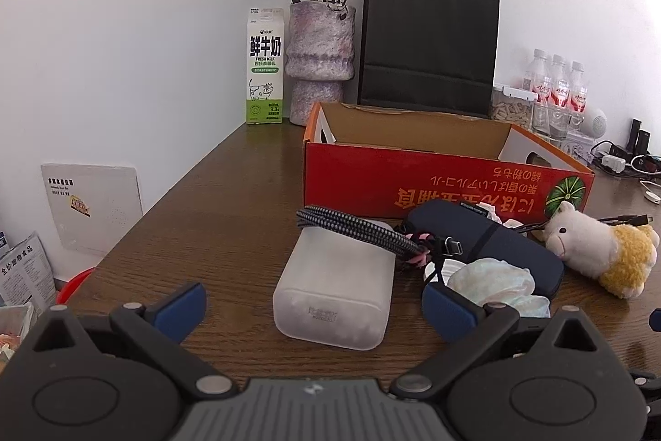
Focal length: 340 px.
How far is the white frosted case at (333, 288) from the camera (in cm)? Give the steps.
Physical size ≈ 6.1 cm
Edges: (280, 277), (390, 300)
Size in the image = √((390 - 280)² + (300 - 277)²) = 112 px
Depth = focal length · physical size / size in the image = 340 · 6.1 / 112 = 18.5 cm
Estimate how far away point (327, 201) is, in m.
0.312
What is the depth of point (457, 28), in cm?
52.1
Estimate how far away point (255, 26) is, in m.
0.561
